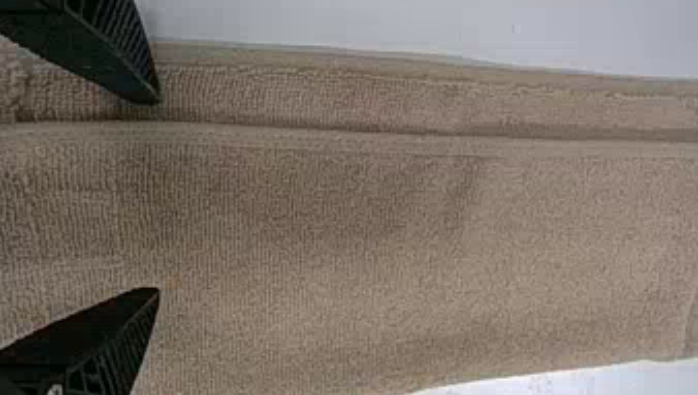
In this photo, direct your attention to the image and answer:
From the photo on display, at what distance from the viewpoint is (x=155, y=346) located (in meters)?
0.208

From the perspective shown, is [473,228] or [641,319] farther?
[641,319]

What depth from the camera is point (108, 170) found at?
18.1cm

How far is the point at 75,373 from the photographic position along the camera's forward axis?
12.7cm

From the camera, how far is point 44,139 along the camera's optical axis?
17.0cm

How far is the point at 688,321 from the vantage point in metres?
0.314

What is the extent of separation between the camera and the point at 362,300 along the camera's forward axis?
235mm

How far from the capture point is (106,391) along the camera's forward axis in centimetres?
14.2

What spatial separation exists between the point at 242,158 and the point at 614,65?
0.198 meters

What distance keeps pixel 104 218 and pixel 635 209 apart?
286mm

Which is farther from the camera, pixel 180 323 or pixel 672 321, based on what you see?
pixel 672 321

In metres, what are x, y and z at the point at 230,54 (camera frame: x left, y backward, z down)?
(0.049, -0.181, -0.059)

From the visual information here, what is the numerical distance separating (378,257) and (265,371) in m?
0.082

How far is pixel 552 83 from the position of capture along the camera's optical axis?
230mm

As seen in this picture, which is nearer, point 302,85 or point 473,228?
point 302,85

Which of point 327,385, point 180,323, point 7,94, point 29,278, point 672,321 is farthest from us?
point 672,321

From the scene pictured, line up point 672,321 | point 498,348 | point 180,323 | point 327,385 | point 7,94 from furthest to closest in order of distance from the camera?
point 672,321 → point 498,348 → point 327,385 → point 180,323 → point 7,94

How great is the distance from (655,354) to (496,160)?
0.200 metres

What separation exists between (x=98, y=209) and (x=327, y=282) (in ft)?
0.362

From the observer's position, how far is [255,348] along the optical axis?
224 millimetres

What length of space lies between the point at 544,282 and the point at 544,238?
0.095 feet

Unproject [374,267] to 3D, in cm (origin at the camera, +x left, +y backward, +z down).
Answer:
(-1.3, -23.2, 3.6)

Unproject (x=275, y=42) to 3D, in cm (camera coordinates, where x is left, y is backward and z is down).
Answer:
(3.1, -18.5, -6.5)
